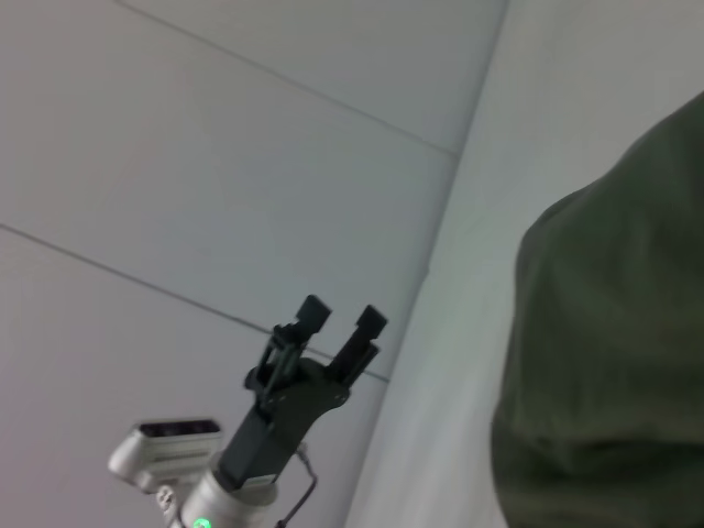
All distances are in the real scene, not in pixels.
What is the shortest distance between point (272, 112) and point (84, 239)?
1.116 feet

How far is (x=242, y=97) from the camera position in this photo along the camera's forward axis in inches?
40.82

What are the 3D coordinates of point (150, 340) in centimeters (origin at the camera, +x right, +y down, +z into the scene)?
(-27.3, 9.7, 88.0)

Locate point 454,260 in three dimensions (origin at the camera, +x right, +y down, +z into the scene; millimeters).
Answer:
(121, -9, 833)

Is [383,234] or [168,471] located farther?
[383,234]

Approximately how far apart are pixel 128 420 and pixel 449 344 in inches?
16.64

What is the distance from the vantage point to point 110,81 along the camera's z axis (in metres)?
0.985

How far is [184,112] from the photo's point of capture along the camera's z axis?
39.41 inches

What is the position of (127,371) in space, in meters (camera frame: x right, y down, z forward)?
(-0.297, 0.134, 0.861)

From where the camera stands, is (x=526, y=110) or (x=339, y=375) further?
(x=526, y=110)

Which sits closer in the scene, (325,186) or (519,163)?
(519,163)

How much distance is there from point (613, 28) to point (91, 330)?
0.696 meters

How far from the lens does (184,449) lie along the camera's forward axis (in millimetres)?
626

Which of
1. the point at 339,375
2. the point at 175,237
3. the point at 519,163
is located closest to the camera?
the point at 339,375

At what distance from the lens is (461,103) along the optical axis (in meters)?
1.144

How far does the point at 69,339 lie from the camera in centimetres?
85.6

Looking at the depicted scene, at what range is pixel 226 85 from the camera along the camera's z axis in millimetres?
1036

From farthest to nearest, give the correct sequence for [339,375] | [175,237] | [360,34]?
1. [360,34]
2. [175,237]
3. [339,375]

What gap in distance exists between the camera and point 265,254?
3.151 feet

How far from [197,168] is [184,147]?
3.8 cm

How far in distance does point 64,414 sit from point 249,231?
33.9cm

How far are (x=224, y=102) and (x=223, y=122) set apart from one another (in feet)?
0.113

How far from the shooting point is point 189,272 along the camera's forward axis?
0.924m
